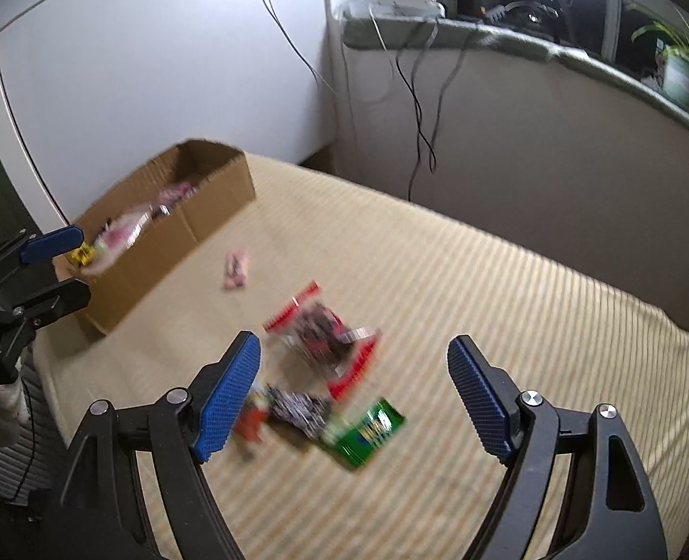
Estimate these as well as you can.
the depth at the cardboard box in m? Write "absent" for anything that's not in the picture.
It's 0.264 m away.
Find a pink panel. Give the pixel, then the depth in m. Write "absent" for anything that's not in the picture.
absent
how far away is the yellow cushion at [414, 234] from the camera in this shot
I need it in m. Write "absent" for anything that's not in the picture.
absent
